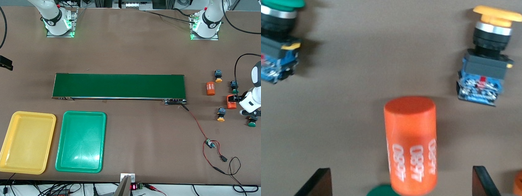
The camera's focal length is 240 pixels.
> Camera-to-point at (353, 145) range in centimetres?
26.6
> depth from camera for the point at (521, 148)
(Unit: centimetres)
23.0
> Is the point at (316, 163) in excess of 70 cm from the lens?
no
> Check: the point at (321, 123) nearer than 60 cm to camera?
yes
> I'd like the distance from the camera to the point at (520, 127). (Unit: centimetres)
22.3
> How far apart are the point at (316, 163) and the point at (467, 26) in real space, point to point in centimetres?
21.8
